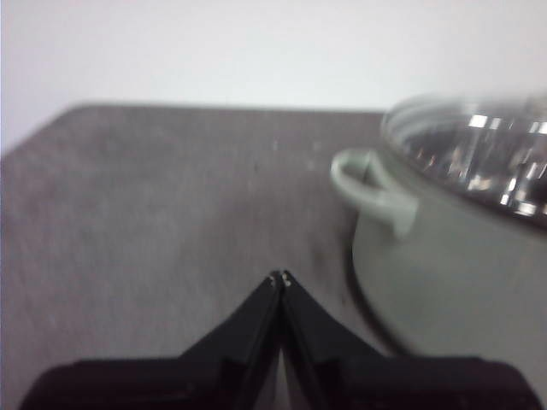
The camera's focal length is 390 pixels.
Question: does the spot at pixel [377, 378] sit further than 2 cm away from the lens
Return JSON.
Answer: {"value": true}

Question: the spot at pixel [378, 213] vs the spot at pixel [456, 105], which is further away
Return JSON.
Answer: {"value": "spot at pixel [456, 105]"}

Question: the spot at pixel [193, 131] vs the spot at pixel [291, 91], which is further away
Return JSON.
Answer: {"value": "spot at pixel [291, 91]"}

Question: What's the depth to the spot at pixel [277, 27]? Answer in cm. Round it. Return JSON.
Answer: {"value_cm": 69}

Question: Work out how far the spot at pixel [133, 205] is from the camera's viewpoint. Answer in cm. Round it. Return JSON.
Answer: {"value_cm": 43}

